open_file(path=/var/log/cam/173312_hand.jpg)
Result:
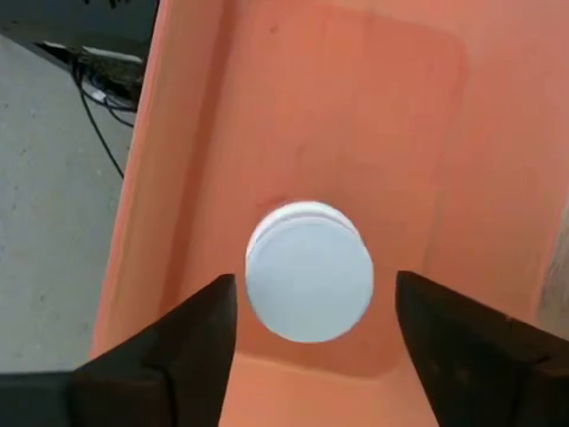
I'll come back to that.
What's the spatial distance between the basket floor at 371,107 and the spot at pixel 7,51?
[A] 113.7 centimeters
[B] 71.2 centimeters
[A]
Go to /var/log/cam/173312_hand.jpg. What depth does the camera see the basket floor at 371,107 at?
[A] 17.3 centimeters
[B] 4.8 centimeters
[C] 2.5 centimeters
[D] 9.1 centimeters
[A]
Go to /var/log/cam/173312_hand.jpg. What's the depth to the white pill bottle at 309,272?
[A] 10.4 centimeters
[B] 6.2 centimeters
[A]
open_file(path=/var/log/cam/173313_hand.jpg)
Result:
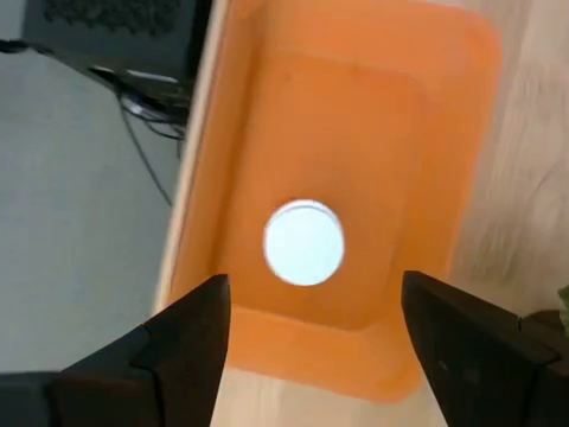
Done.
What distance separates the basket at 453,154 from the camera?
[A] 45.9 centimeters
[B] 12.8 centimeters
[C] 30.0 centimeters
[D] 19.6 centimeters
[D]
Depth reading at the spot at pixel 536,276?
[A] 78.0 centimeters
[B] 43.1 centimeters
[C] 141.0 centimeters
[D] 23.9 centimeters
[D]
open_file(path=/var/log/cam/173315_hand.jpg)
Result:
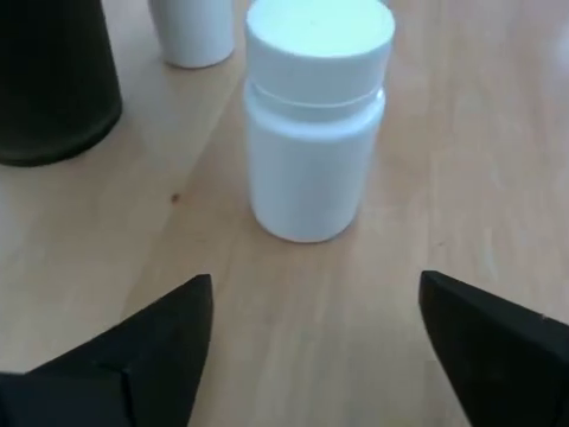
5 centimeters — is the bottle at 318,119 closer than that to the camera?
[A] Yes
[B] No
[B]
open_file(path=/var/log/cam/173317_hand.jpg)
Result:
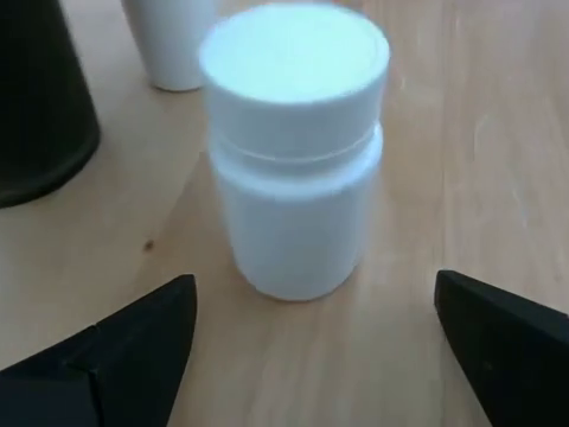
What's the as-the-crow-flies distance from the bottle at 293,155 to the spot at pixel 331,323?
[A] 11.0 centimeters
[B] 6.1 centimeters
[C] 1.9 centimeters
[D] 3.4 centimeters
[B]
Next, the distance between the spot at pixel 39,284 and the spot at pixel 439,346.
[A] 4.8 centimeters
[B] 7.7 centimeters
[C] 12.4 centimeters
[C]
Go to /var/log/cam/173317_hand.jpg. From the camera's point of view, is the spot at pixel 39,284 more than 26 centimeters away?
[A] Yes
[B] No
[B]
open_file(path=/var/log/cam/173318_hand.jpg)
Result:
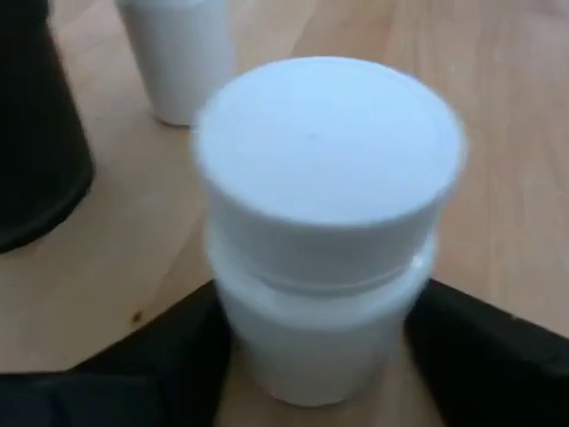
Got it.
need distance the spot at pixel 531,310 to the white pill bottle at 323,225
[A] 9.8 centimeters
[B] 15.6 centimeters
[A]
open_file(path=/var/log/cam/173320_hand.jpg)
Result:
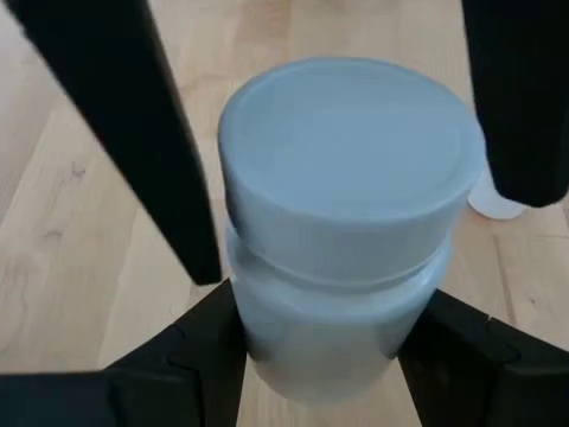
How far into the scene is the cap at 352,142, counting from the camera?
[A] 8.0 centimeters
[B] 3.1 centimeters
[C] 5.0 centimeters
[C]
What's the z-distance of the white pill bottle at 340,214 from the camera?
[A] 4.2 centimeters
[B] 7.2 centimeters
[A]
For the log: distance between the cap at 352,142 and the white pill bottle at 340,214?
1.2 centimeters
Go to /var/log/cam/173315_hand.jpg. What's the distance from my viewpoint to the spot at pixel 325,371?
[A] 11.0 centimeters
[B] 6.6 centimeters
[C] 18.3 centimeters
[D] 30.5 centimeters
[A]
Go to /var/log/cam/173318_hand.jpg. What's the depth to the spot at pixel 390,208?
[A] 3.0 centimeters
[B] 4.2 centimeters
[B]
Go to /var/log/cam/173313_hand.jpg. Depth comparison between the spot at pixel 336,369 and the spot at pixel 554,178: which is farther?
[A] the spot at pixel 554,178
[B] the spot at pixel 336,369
[A]
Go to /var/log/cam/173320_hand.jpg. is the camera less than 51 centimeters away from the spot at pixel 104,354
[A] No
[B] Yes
[B]
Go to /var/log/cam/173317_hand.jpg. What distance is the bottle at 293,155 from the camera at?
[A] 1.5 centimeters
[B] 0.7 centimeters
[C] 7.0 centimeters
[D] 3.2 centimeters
[C]
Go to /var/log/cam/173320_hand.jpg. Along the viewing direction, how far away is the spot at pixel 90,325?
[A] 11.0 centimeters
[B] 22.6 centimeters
[B]
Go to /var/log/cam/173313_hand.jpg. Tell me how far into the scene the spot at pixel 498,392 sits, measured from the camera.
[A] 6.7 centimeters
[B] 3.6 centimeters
[A]
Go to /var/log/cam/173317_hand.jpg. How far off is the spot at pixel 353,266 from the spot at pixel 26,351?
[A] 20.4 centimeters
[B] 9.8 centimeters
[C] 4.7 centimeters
[B]
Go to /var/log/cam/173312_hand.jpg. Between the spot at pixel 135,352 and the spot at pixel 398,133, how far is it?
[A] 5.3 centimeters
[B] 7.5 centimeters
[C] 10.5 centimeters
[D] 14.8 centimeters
[D]
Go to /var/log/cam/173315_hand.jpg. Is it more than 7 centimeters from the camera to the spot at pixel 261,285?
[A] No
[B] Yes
[B]
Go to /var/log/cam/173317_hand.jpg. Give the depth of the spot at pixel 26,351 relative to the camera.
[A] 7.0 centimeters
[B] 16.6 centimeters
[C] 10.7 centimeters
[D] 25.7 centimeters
[C]
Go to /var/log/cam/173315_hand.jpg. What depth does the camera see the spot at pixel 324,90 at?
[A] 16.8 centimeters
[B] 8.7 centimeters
[B]
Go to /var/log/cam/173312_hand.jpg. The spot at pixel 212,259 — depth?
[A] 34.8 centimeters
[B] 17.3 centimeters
[B]
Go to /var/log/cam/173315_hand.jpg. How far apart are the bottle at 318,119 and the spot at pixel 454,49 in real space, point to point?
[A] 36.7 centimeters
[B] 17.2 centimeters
[B]
